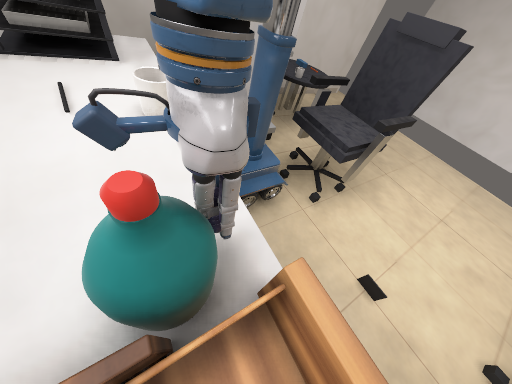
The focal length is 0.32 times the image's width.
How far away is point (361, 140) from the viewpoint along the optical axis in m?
1.10

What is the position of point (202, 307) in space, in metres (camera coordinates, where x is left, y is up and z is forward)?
(0.065, -0.140, 0.222)

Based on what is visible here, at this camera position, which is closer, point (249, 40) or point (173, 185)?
point (249, 40)

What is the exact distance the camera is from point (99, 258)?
0.386 feet

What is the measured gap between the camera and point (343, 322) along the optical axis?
145mm

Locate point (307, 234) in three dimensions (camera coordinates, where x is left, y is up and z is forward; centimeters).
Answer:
(-34.2, -28.2, 121.2)

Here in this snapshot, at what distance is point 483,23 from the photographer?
254.7 centimetres

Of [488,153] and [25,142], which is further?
[488,153]

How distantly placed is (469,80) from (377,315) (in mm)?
3940

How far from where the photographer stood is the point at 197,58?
96 mm

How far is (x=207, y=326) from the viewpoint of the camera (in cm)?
21.1

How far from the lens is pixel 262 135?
101.9 centimetres

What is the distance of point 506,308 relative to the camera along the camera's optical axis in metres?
1.19

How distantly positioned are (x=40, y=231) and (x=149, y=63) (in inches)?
24.50

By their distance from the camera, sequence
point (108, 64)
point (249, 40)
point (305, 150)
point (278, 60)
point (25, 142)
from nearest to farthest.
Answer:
point (249, 40) → point (25, 142) → point (108, 64) → point (278, 60) → point (305, 150)

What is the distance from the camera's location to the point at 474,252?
57.30 inches

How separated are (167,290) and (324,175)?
1687 millimetres

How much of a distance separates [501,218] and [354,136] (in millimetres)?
2124

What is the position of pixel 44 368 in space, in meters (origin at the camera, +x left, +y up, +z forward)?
(0.193, -0.161, 0.167)

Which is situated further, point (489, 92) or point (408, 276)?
point (489, 92)

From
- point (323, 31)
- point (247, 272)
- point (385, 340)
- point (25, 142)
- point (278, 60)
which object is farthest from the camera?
point (323, 31)

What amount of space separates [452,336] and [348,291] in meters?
0.60

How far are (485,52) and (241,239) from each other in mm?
4509
